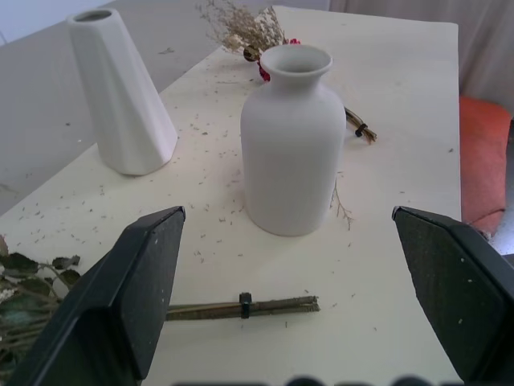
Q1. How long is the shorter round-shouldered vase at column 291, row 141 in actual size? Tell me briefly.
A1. I'd guess 14.2 cm.

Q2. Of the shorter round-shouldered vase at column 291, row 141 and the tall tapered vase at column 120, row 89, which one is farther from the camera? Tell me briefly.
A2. It would be the tall tapered vase.

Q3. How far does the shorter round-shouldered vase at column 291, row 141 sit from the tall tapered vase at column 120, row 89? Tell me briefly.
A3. Estimated: 15.9 cm.

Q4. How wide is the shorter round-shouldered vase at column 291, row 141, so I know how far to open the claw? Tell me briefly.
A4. Around 7.0 cm across.

